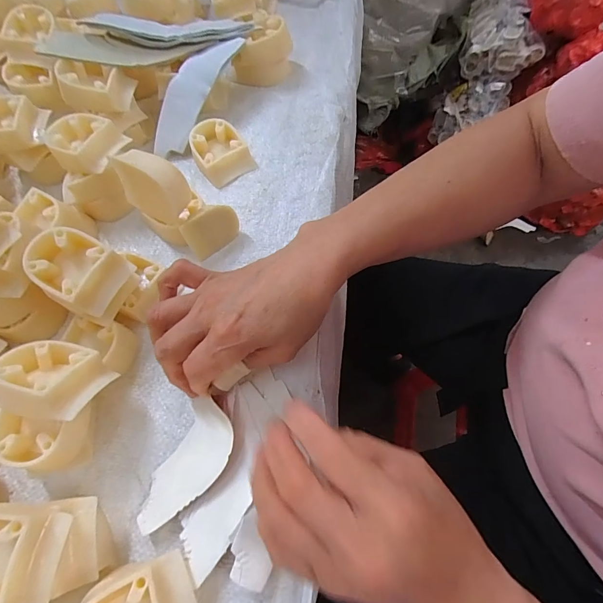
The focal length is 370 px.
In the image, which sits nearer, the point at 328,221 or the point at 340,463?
the point at 340,463

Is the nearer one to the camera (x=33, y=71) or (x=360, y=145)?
(x=33, y=71)

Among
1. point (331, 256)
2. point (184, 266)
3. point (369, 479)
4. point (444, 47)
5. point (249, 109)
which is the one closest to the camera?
point (369, 479)

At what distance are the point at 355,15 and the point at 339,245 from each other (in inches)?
15.13

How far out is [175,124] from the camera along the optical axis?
1.172ft

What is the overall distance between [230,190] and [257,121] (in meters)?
0.089

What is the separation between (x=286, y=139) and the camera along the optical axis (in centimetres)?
36.4

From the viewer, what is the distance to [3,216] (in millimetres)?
267

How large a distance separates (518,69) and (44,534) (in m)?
1.305

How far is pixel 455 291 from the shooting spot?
0.465 meters

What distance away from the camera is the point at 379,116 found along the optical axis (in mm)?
1052

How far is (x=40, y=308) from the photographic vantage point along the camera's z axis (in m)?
0.277

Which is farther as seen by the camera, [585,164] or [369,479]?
[585,164]

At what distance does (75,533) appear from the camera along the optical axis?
0.211 m

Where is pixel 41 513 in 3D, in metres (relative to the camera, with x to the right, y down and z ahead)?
(-0.141, 0.115, 0.199)

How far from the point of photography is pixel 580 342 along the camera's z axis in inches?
9.40

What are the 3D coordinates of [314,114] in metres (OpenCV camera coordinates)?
(0.013, -0.189, 0.377)

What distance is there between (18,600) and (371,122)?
1.147 metres

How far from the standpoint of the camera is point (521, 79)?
1005 millimetres

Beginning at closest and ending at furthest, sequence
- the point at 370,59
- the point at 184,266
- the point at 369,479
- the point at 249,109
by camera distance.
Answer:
the point at 369,479
the point at 184,266
the point at 249,109
the point at 370,59

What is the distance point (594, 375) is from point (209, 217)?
0.289 metres

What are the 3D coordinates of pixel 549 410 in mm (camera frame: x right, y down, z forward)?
(176, 77, 253)

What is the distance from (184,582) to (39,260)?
0.220 m
